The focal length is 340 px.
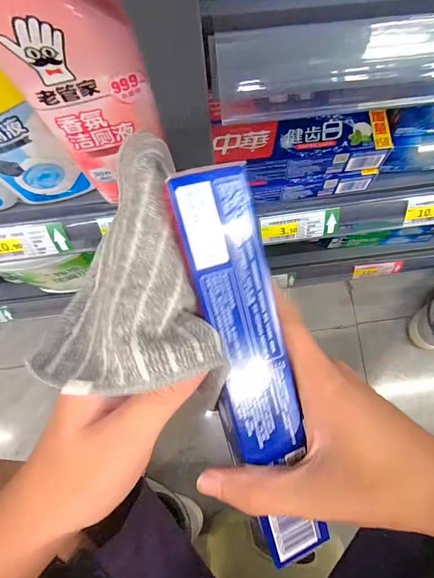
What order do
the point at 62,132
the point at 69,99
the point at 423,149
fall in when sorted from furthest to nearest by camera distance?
the point at 423,149 > the point at 62,132 > the point at 69,99

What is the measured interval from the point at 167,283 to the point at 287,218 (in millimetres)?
283

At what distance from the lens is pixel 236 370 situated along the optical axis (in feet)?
0.565

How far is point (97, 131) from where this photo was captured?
0.254 m

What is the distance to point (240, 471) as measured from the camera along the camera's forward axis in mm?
172

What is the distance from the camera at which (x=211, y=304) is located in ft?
0.543

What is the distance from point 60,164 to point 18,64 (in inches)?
4.57

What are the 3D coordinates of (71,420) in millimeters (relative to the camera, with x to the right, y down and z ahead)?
(-69, 63, 164)

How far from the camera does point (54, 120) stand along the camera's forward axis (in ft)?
0.796

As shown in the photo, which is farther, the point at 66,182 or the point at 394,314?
the point at 394,314

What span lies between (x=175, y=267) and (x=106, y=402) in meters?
0.073

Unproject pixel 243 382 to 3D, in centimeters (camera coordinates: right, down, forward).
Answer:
(1.4, 4.8, 17.4)

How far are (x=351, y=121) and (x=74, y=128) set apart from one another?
256 mm

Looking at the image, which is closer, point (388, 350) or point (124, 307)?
point (124, 307)

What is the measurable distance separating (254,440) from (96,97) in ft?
0.749

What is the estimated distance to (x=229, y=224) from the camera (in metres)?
0.166

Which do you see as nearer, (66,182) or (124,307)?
(124,307)

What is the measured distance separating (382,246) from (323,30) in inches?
19.85

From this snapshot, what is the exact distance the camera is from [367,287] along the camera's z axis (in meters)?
0.732

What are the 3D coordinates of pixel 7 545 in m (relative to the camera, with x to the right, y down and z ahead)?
(-0.104, 0.128, 0.169)

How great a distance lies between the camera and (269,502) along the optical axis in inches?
6.54

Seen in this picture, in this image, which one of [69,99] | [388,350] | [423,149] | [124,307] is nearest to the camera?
[124,307]

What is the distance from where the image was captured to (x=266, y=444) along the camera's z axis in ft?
0.593
